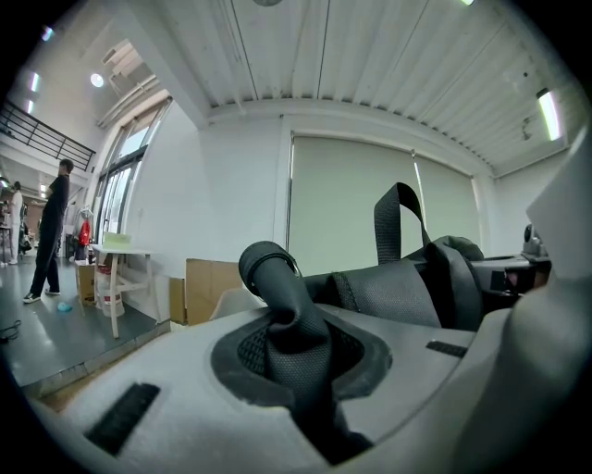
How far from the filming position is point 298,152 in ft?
6.461

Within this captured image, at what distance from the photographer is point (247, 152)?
1.739 metres

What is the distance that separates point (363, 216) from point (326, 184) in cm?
68.9

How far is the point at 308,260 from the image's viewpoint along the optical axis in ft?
5.880

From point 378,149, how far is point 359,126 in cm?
52.4

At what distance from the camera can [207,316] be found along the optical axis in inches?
53.10

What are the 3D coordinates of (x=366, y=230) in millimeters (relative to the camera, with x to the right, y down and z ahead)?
(954, -82, 1882)

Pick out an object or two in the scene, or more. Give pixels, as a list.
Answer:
- padded black strap [279,295]

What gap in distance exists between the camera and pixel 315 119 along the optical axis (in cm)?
184.0

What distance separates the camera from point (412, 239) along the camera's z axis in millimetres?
1875

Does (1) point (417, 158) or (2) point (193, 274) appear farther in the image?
(1) point (417, 158)

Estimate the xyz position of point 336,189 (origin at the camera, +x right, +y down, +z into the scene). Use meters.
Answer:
(0.526, -0.671, 1.930)

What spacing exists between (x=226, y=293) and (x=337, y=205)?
1739 millimetres

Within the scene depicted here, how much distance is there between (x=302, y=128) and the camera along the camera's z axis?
6.088ft

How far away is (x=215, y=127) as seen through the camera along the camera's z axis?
5.810 ft

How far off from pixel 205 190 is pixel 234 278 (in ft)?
4.135
